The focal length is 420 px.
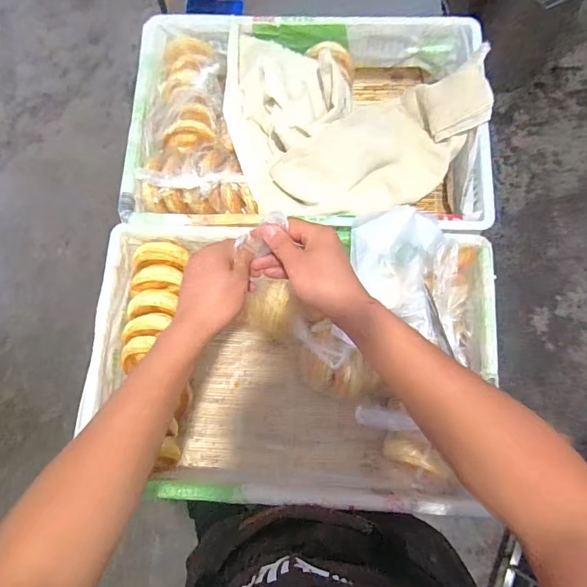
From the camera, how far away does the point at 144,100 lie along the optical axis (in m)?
0.773

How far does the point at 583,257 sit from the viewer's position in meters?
1.624

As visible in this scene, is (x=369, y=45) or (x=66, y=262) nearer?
(x=369, y=45)

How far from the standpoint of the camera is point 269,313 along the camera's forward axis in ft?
1.920

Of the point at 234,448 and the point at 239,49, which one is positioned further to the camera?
the point at 239,49

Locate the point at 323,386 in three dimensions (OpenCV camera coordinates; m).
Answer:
(0.047, 0.151, 0.637)

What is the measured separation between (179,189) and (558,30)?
75.41 inches

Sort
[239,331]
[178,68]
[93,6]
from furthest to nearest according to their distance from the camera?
[93,6]
[178,68]
[239,331]

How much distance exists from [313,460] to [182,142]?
59.1 centimetres

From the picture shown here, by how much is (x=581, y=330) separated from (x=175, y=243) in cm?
150.5

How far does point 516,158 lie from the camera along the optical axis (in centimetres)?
188.7

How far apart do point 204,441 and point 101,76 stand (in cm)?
192.4

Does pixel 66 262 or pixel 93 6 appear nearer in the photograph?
pixel 66 262

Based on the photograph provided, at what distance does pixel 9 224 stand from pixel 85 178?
0.349 m

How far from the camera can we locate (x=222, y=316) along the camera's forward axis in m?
0.442

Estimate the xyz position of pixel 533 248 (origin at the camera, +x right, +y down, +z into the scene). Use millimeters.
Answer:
(997, -169, 1785)

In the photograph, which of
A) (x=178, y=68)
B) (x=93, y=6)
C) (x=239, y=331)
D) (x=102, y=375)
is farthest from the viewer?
(x=93, y=6)

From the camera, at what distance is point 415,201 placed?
81.6 cm

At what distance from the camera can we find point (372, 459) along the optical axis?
645mm

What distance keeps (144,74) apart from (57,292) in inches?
47.84

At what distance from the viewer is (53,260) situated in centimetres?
170.0

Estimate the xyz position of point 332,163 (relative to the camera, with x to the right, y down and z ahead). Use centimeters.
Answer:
(6.1, -19.9, 70.0)

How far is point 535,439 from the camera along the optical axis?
0.330 meters
